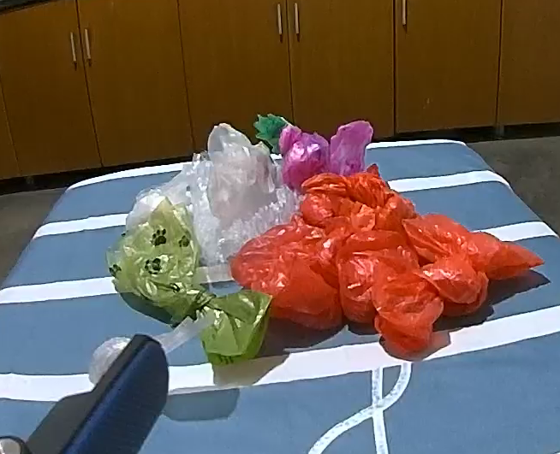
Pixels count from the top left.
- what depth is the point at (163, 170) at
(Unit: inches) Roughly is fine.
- Roughly 28 in.
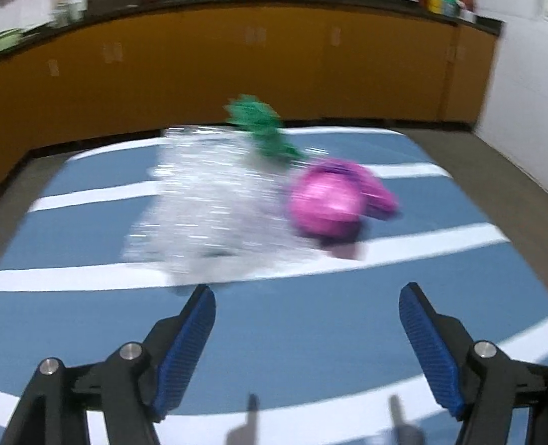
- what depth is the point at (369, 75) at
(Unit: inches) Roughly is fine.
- Roughly 60 in.
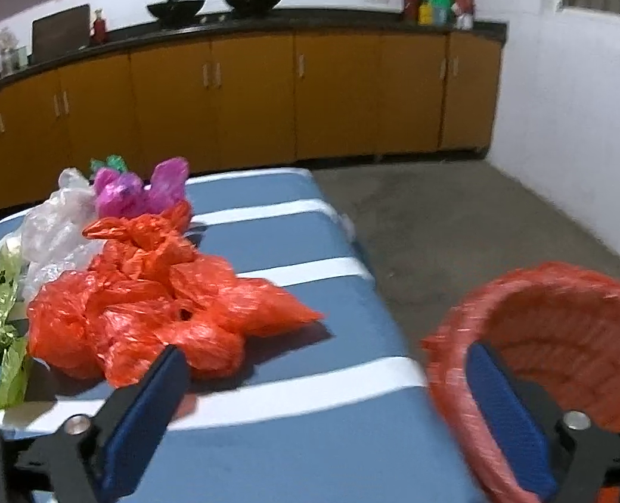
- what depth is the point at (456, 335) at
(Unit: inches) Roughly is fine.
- Roughly 10 in.
